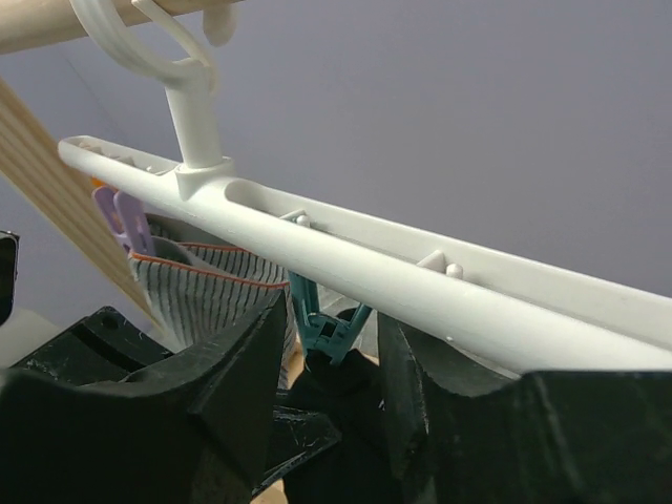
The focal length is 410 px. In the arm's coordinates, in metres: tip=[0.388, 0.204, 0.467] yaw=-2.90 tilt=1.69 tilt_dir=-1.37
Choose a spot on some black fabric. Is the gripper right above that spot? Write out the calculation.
Black fabric: pixel (351, 475)
Spot straight below the gripper: (329, 300)
Gap right in the image ≈ -0.015 m (as if seen from straight overhead; perspective puts the point's pixel right of the landing spot)
Gap up in the image ≈ -0.034 m
Image right, in the arm's axes = (cos(yaw), sin(yaw)) = (cos(-2.90), sin(-2.90)) = (-0.971, -0.239)
Image up, in the arm's axes = (-sin(yaw), cos(yaw)) = (0.239, -0.971)
Move = gap right * image right + gap up * image up = -0.015 * (-0.971, -0.239) + (-0.034) * (0.239, -0.971) = (0.006, 0.037) m
Goal = tip + move = (0.388, 0.204) + (0.006, 0.037) = (0.394, 0.241) m
Distance to move = sqrt(0.006^2 + 0.037^2) = 0.037 m
Lined up (within 0.02 m)? 0.037 >= 0.02, so no
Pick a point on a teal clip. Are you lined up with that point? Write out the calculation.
Teal clip: pixel (330, 335)
Spot straight below the gripper: (329, 300)
Gap right in the image ≈ -0.006 m
Gap up in the image ≈ -0.002 m
Image right, in the arm's axes = (cos(yaw), sin(yaw)) = (cos(-2.90), sin(-2.90)) = (-0.971, -0.239)
Image up, in the arm's axes = (-sin(yaw), cos(yaw)) = (0.239, -0.971)
Move = gap right * image right + gap up * image up = -0.006 * (-0.971, -0.239) + (-0.002) * (0.239, -0.971) = (0.005, 0.003) m
Goal = tip + move = (0.388, 0.204) + (0.005, 0.003) = (0.393, 0.207) m
Distance to move = sqrt(0.005^2 + 0.003^2) = 0.006 m
Lined up (within 0.02 m)? 0.006 < 0.02, so yes
